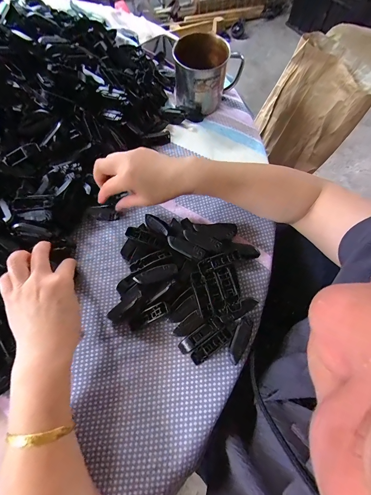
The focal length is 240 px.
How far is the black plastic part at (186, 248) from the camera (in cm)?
31.4
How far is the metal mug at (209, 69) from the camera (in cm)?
41.6
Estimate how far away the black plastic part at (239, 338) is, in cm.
29.5
